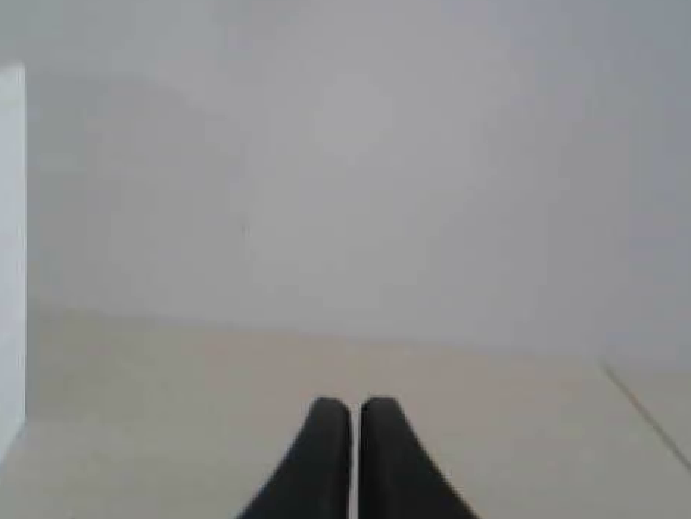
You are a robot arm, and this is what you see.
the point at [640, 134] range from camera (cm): 65.7
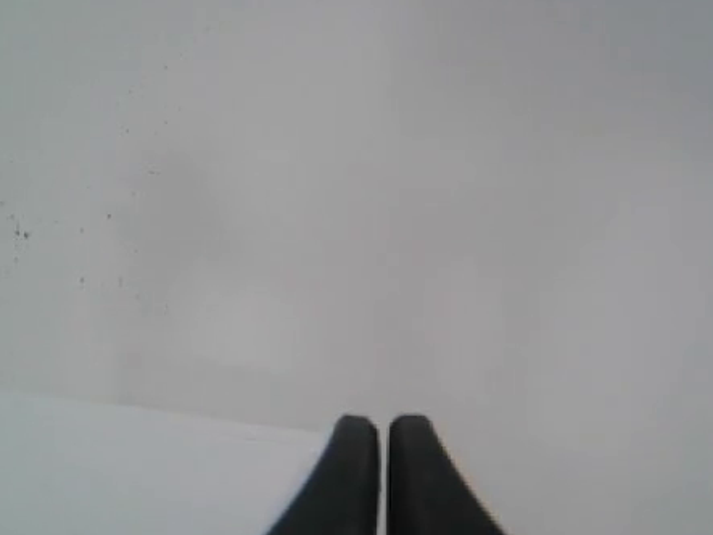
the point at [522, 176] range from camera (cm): 46.3
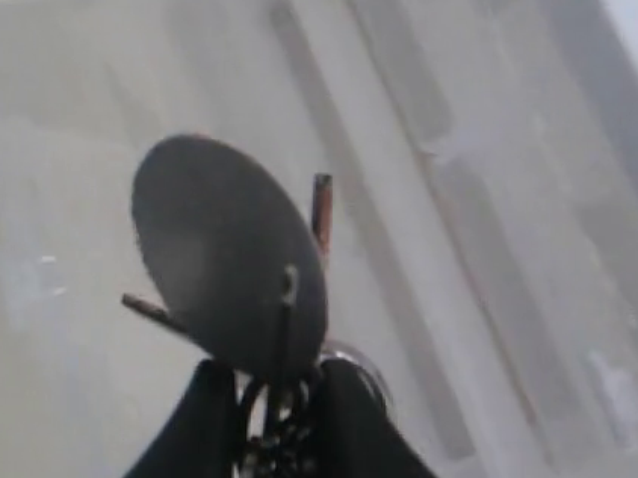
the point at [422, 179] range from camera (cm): 43.5
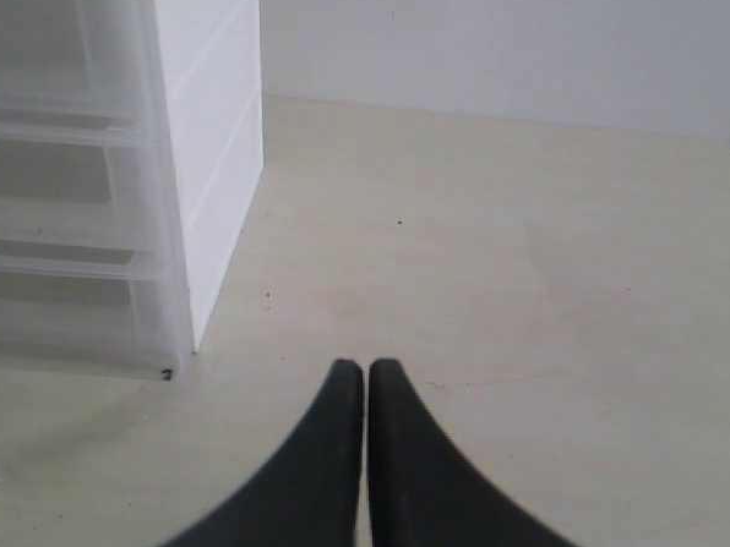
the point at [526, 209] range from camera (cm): 50.5
